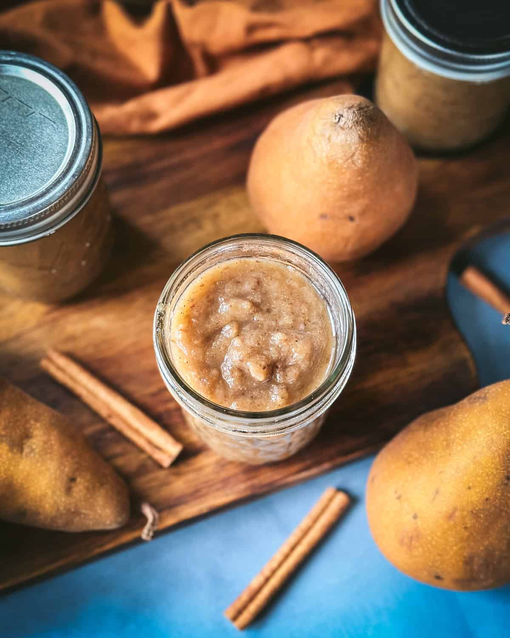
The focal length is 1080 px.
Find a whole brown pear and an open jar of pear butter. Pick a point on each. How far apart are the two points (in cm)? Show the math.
Whole brown pear: pixel (332, 177), depth ~ 42.0 cm
Open jar of pear butter: pixel (256, 344), depth ~ 39.6 cm
Difference across the image ~ 7.1 cm
Depth difference = 42.0 - 39.6 = 2.4 cm
Total distance = sqrt(difference across the image**2 + depth difference**2) = sqrt(7.1**2 + 2.4**2) = 7.5 cm
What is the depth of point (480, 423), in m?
0.406
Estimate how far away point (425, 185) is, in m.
0.496
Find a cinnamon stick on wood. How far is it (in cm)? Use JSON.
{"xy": [113, 408], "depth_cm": 46.4}
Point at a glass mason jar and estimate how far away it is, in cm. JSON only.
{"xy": [272, 423], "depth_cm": 38.6}
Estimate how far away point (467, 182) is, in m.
0.497
